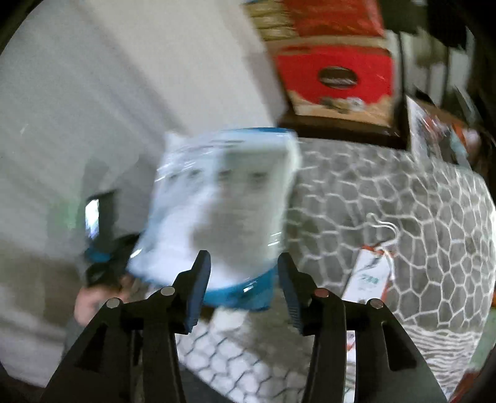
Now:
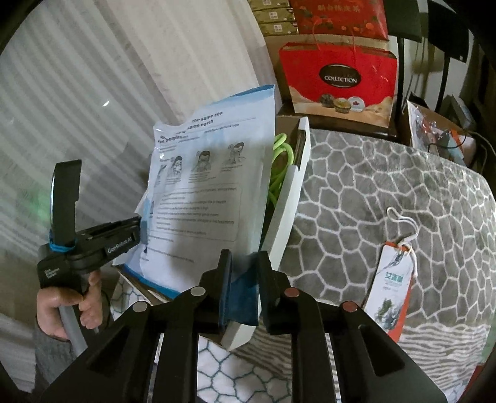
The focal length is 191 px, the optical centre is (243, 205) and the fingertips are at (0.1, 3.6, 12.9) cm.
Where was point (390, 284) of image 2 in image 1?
[364, 285]
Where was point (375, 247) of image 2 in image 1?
[352, 250]
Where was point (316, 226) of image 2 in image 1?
[299, 231]
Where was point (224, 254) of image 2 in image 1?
[201, 255]
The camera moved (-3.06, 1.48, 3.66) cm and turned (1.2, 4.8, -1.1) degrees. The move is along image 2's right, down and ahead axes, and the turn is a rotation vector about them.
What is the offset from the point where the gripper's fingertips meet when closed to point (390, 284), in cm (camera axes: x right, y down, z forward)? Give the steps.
Match in image 1: (364, 285)
Lens distortion: too large to triangulate
Depth by eye ≈ 14.0 cm
Right of the camera ≈ 15.0 cm
Down from the camera ≈ 8.1 cm
From the fingertips = (right, down, depth) - fingertips = (15.0, 8.1, 14.0) - (0.1, 3.6, 12.9) = (14.9, 4.5, 1.1) cm
Between the fingers? no
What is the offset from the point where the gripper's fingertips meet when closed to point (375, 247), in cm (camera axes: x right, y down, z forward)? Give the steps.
Match in image 1: (352, 250)
Lens distortion: too large to triangulate
Depth by eye ≈ 16.6 cm
Right of the camera ≈ 14.2 cm
Down from the camera ≈ 4.5 cm
From the fingertips = (right, down, depth) - fingertips = (14.2, 4.5, 16.6) - (0.1, 3.6, 12.9) = (14.1, 0.9, 3.7) cm
Between the fingers? no
